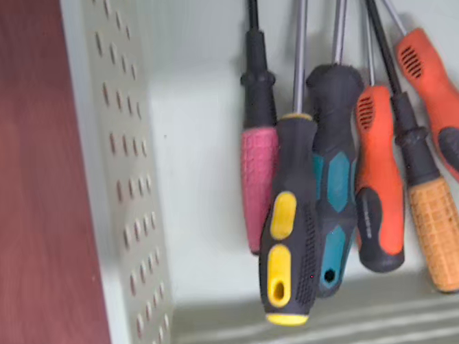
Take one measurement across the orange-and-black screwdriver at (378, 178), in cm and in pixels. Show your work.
Physical size ≈ 11.9 cm
Edge pixels: (368, 15), (384, 272)
Size in the image = √((384 − 368)² + (272 − 15)²) = 257 px
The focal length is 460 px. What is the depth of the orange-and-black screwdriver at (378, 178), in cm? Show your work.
Distance from the camera = focal length × physical size / size in the image = 460 × 11.9 / 257 = 21.3 cm
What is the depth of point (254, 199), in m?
0.21
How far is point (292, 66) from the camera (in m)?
0.23
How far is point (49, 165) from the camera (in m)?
0.22
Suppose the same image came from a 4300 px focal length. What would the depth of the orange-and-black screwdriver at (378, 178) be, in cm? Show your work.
Distance from the camera = focal length × physical size / size in the image = 4300 × 11.9 / 257 = 199.1 cm
